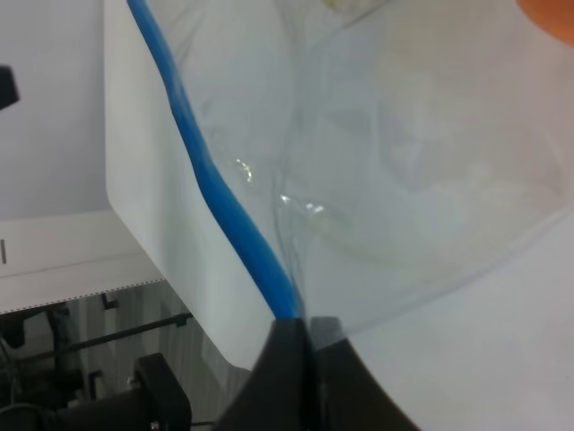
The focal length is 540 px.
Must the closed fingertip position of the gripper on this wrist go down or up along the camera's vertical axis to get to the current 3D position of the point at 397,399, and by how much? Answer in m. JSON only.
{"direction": "down", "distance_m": 0.078}

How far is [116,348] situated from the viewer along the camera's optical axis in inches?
126.54

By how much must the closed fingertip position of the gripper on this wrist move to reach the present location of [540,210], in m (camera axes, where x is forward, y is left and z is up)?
(0.118, -0.107, 0.034)

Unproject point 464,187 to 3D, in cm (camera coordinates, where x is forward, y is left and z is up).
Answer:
(26.6, -8.8, 1.6)

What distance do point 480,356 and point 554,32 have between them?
6.09 inches

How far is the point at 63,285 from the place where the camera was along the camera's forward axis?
4.428 feet

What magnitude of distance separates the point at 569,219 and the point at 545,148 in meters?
0.03

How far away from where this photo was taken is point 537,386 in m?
0.25

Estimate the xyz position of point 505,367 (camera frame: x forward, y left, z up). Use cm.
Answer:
(26.5, -10.7, -7.2)

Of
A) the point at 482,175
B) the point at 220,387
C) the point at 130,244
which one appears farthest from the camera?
the point at 220,387

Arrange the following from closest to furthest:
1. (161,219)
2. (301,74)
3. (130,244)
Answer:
1. (301,74)
2. (161,219)
3. (130,244)

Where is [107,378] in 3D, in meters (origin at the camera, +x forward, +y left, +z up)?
(3.476, 1.132, -1.015)

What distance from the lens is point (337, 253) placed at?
1.164 feet

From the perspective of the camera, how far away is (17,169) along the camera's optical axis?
2.465 feet

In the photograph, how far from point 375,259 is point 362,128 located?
0.259 feet

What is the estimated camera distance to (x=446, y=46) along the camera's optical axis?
26.4cm

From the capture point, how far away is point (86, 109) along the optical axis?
73.6 centimetres

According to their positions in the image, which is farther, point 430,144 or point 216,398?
point 216,398

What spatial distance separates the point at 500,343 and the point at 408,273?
0.06 meters

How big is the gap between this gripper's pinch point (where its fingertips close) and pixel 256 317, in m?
0.35

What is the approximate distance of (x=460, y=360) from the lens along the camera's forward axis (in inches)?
11.25

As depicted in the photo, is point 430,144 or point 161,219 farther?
point 161,219

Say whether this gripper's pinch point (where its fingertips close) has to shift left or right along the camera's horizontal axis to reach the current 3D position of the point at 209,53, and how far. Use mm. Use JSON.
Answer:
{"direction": "left", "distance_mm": 68}

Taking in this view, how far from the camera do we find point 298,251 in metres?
0.39

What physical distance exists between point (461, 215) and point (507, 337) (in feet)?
0.20

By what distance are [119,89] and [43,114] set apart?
132 millimetres

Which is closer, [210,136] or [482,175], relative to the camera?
[482,175]
